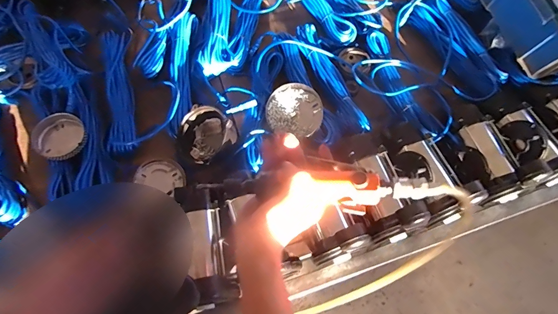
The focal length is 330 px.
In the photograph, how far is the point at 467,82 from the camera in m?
0.876

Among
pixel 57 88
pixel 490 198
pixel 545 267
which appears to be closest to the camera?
pixel 490 198

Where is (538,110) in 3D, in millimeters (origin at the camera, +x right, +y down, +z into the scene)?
(637, -115, 812)

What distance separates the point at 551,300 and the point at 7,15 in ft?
7.884

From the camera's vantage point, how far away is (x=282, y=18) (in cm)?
103.6

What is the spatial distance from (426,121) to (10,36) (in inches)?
43.57

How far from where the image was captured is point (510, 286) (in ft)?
5.205

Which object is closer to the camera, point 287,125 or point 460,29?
point 287,125

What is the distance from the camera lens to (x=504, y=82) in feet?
2.944

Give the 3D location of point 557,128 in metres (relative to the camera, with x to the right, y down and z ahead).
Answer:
(0.664, -0.067, 0.790)

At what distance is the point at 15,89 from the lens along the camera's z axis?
32.83 inches

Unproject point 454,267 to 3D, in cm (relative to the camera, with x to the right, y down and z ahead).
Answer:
(82.7, 52.0, 156.5)

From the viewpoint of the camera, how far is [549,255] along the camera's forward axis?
1650 millimetres

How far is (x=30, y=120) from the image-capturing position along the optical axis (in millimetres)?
841

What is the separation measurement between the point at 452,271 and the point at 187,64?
1.436 metres

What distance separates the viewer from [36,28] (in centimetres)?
85.3

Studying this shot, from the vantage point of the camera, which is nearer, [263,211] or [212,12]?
[263,211]

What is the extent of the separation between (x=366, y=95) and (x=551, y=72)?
480 millimetres

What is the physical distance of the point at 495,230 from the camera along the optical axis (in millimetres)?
1613

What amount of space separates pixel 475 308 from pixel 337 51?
139.7 cm

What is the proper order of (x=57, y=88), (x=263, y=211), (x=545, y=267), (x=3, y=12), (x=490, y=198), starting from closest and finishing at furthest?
(x=263, y=211), (x=490, y=198), (x=57, y=88), (x=3, y=12), (x=545, y=267)

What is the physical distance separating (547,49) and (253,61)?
72.1 cm

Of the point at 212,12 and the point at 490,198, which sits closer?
the point at 490,198
